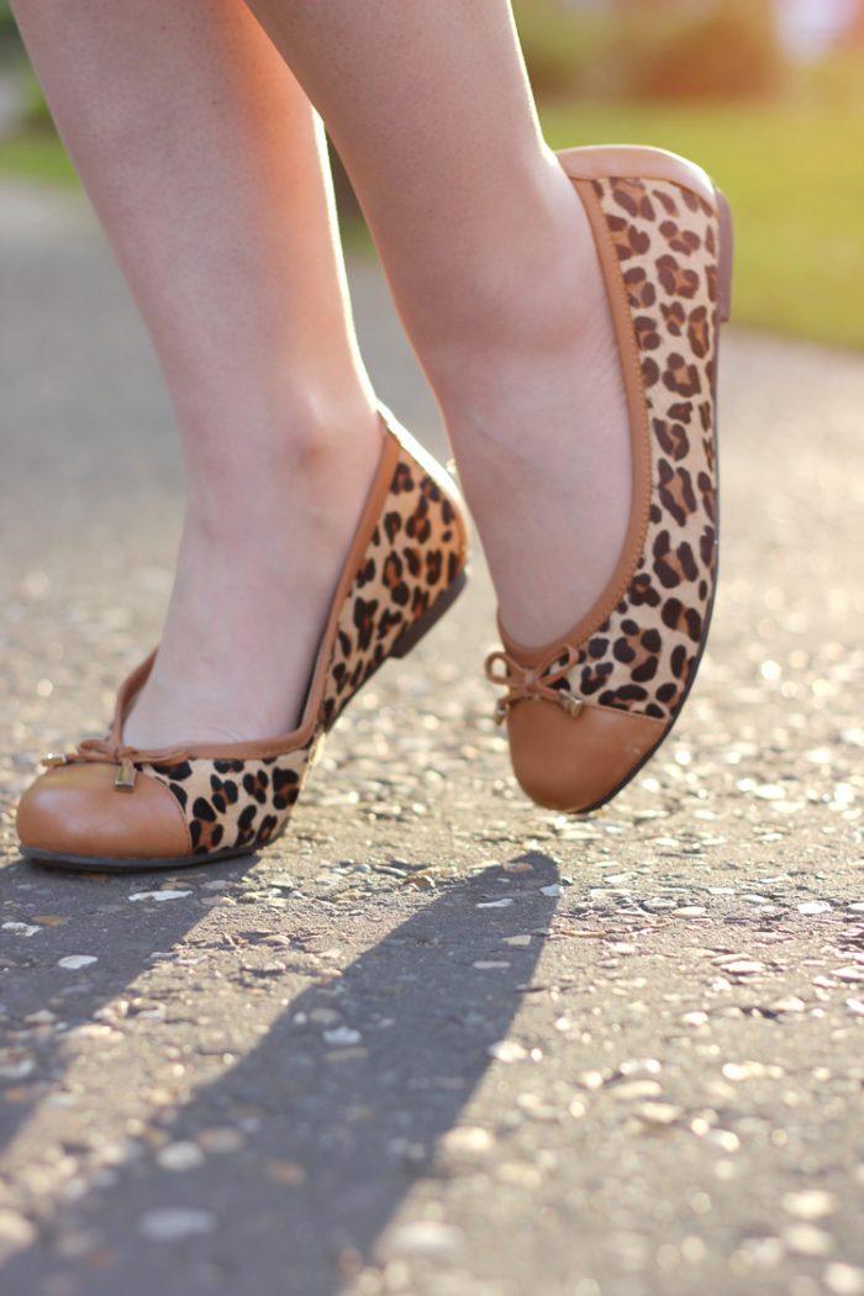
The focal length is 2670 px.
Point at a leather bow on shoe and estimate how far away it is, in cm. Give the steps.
Pixel: (114, 757)
Edge pixels: (45, 757), (183, 759)
Size in pixels = sqrt((183 - 45)**2 + (759 - 757)**2) = 138 px
Real size ~ 4.9 cm
Distance = focal length * real size / size in pixels = 2670 * 4.9 / 138 = 94.8 cm
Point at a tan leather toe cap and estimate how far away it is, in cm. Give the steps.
Pixel: (101, 817)
Edge pixels: (19, 805), (188, 830)
Size in pixels = sqrt((188 - 19)**2 + (830 - 805)**2) = 171 px
Real size ~ 5.9 cm
Distance = focal length * real size / size in pixels = 2670 * 5.9 / 171 = 92.1 cm
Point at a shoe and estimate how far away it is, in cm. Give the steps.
Pixel: (673, 493)
Edge pixels: (595, 809), (683, 161)
Size in pixels = sqrt((683 - 595)**2 + (809 - 161)**2) = 654 px
Real size ~ 22.8 cm
Distance = focal length * real size / size in pixels = 2670 * 22.8 / 654 = 93.1 cm
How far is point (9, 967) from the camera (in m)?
0.85
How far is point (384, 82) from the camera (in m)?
0.86
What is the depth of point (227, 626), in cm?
95.6
